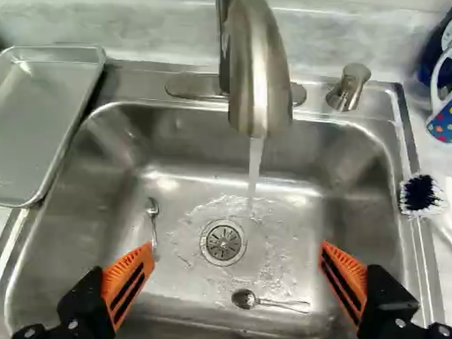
Q: In an upside-down mirrored copy of this picture, flipped only top to bottom, which half holds the soap pump: right or left?
A) left
B) right
A: B
Q: Tap the faucet on its side farthest from the soap pump. Does it scoot right or left as the camera sees it?
A) left
B) right
A: B
Q: If a sonar at the camera pinged, whose echo would come back last, the faucet or the soap pump?
A) the faucet
B) the soap pump
A: B
Q: If the true camera distance of the soap pump were mistakenly recorded as the distance of the faucet, would the recorded value for the faucet be too high or too low?
A) too high
B) too low
A: A
